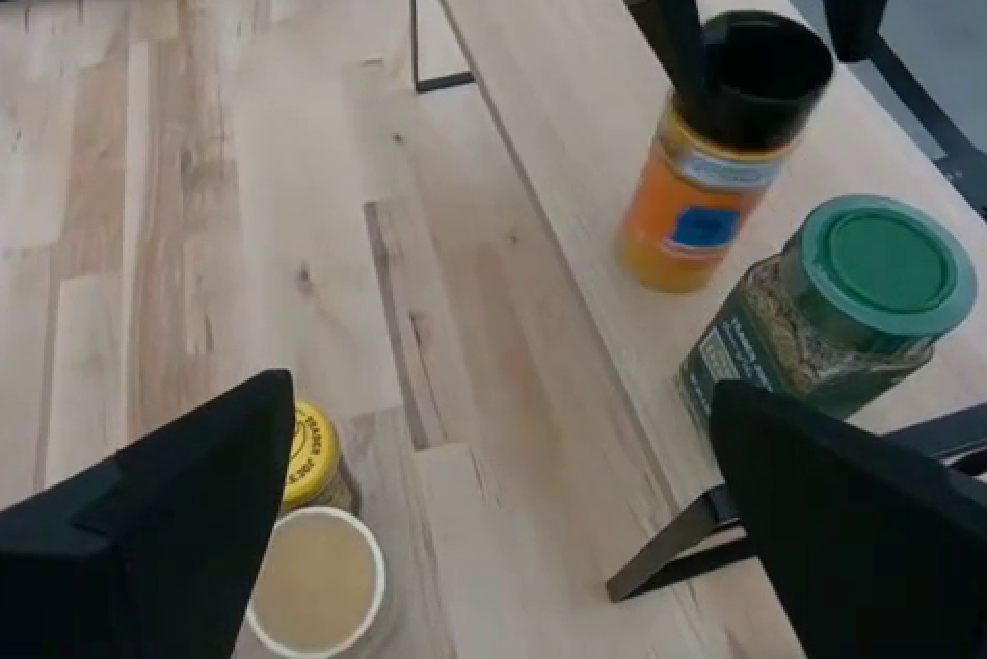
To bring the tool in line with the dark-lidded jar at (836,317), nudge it right.
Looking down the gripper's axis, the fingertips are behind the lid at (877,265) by 7.3 cm.
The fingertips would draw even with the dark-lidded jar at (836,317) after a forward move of 6.7 cm.
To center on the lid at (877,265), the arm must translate right.
